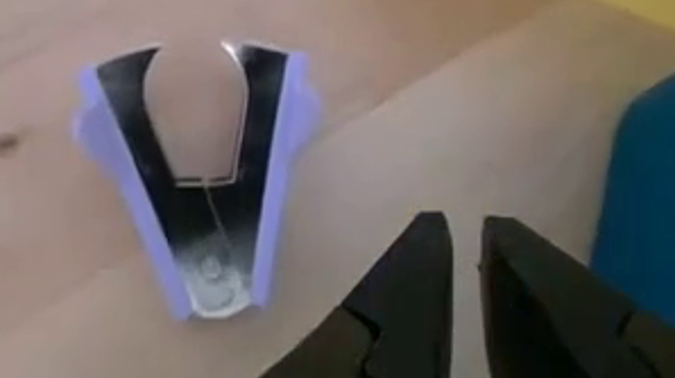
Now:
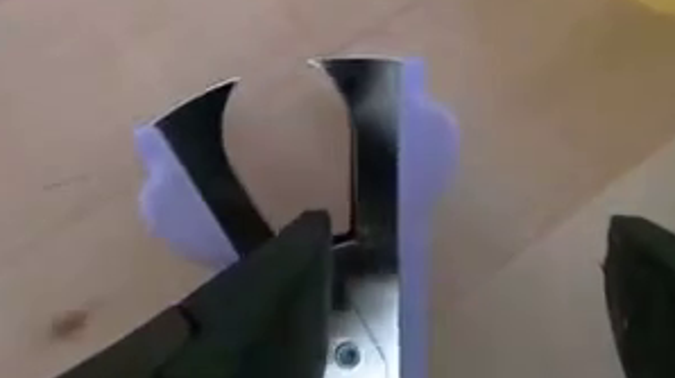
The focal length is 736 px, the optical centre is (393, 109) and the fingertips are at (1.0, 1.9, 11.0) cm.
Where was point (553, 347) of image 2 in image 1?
[368, 216]
